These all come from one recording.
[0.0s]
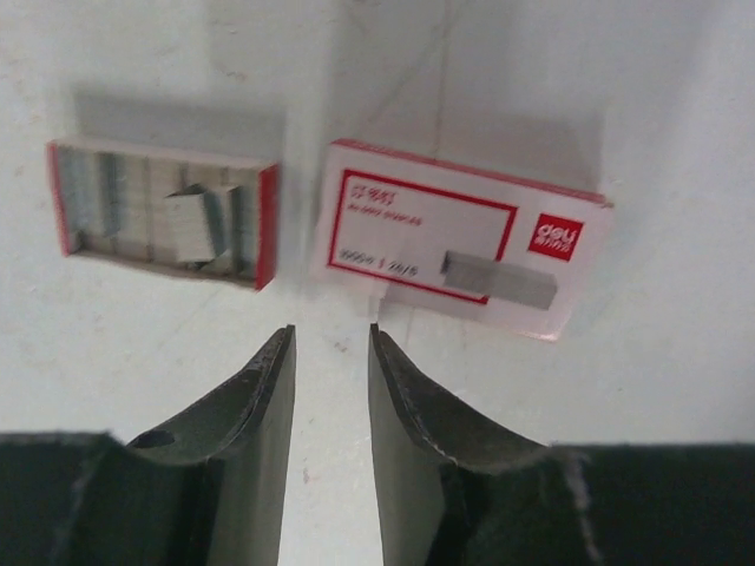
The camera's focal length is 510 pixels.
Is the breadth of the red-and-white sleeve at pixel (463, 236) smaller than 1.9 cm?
no
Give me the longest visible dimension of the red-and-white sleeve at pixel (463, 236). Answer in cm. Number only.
6.7
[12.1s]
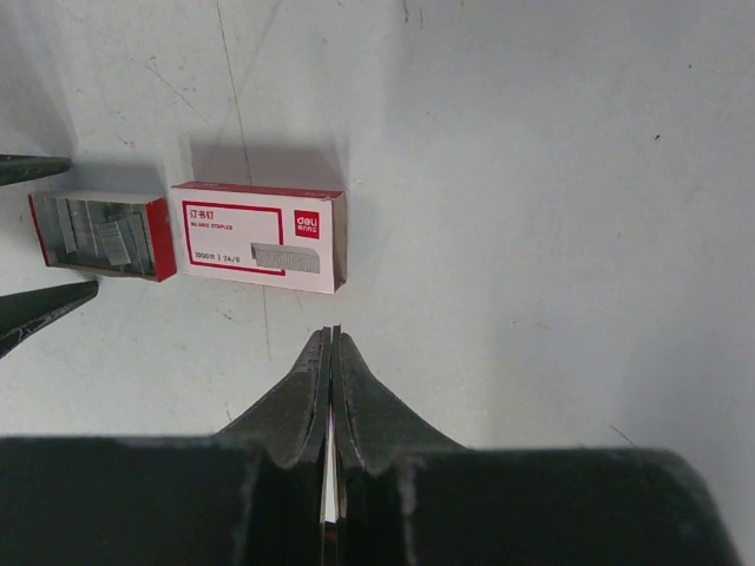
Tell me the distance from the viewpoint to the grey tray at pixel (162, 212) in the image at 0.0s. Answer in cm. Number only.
15.1
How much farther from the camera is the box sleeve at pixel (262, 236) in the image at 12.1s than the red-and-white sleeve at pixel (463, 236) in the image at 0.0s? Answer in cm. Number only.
6.8
